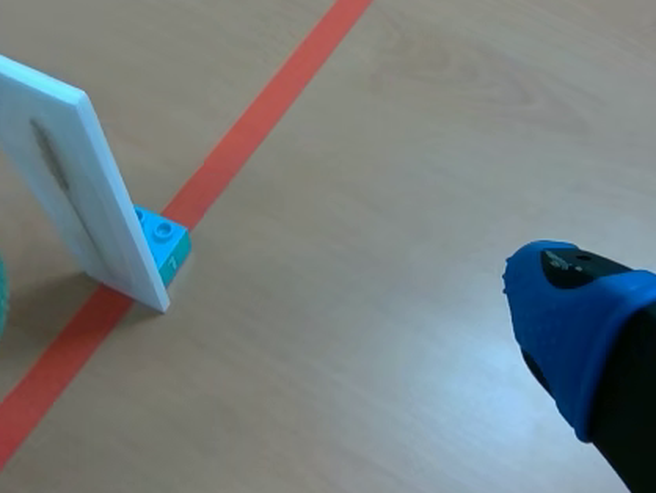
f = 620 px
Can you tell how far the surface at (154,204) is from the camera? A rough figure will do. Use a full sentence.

The camera is separated from the surface at (154,204) by 13 in.

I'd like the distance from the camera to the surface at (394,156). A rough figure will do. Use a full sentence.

The estimated depth of the surface at (394,156) from the camera is 14 in.

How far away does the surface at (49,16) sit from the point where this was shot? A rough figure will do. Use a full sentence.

From the viewpoint of this photo, the surface at (49,16) is 15 in away.

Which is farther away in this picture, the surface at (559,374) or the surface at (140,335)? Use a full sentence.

Between the surface at (559,374) and the surface at (140,335), the greater distance from the camera belongs to the surface at (140,335).

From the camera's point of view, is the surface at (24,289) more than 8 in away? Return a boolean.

true

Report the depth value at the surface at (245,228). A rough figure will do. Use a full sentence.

Measured from the camera, the surface at (245,228) is 13 in away.

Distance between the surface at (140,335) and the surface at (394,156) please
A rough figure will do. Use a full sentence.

The direct distance between the surface at (140,335) and the surface at (394,156) works out to 7 in.

